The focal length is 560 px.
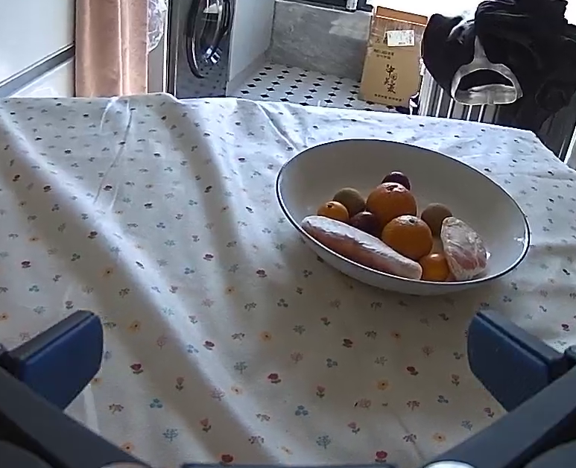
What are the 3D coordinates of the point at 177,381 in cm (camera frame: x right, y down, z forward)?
(-6.3, 8.5, 30.6)

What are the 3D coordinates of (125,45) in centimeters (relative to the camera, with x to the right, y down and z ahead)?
(-42.2, -48.2, 133.0)

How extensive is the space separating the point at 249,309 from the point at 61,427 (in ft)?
0.965

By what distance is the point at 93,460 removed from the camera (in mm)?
64

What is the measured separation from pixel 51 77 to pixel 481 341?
1247 mm

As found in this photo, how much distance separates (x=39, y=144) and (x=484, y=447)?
0.530 m

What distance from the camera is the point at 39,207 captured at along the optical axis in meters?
0.417

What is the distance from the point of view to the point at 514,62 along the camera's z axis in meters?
1.237

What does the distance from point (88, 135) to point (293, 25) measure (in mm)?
2578

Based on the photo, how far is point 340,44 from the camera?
2889 mm

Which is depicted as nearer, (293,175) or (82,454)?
(82,454)

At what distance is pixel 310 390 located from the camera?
0.317m

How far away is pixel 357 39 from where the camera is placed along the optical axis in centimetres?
284.9

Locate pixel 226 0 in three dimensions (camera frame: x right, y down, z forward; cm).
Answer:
(-24.4, -91.1, 202.6)

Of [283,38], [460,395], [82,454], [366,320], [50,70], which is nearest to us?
[82,454]

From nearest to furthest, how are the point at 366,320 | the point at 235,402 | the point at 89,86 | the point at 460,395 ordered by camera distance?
the point at 235,402, the point at 460,395, the point at 366,320, the point at 89,86

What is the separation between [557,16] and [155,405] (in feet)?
4.428

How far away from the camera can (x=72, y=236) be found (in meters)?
0.390

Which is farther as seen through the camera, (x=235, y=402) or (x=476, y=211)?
(x=476, y=211)

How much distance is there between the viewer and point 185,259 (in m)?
0.402

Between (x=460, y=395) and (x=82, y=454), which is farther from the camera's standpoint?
(x=460, y=395)

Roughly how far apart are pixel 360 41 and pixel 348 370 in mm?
2771

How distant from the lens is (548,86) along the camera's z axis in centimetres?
121.1
